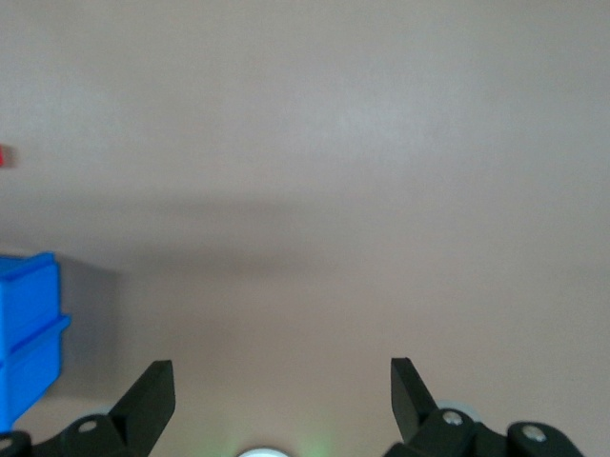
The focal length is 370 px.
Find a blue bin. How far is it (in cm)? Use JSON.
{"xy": [32, 323], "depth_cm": 58.2}
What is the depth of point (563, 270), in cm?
64.5
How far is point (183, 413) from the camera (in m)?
0.705
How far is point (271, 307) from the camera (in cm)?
66.0
